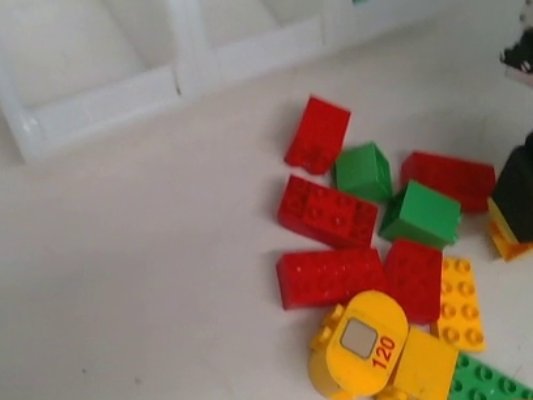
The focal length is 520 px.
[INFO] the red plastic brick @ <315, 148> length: 49 millimetres
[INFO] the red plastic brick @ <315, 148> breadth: 31 millimetres
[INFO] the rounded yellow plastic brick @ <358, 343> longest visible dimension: 67 millimetres
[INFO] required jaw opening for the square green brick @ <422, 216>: 47 millimetres
